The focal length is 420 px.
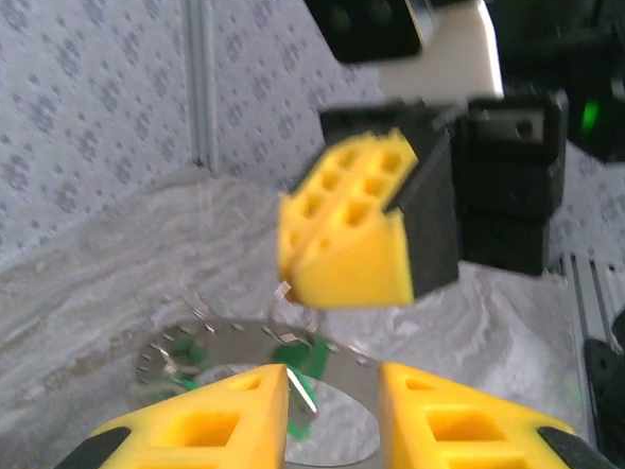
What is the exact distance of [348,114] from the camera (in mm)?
181

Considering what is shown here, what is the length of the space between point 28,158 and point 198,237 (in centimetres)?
25.1

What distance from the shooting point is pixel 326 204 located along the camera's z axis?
0.141 m

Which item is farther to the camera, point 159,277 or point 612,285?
point 612,285

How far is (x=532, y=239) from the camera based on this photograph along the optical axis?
153mm

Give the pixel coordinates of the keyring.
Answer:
(240, 345)

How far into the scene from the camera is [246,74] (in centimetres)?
79.4

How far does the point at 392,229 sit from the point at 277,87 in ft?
2.353

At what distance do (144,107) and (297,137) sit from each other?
0.918 feet

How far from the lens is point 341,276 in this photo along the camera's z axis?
129 mm

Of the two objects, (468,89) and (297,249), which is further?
(468,89)

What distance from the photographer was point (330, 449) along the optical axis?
38.2 centimetres

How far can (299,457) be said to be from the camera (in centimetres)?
37.4

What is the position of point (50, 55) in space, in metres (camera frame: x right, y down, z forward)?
(-0.354, -0.241, 0.565)

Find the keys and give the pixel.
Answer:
(297, 355)

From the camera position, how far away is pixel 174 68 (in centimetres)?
77.9

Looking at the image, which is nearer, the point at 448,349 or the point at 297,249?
the point at 297,249

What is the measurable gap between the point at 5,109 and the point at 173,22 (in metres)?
0.337

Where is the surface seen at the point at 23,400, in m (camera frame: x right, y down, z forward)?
(-0.274, 0.158, 0.401)
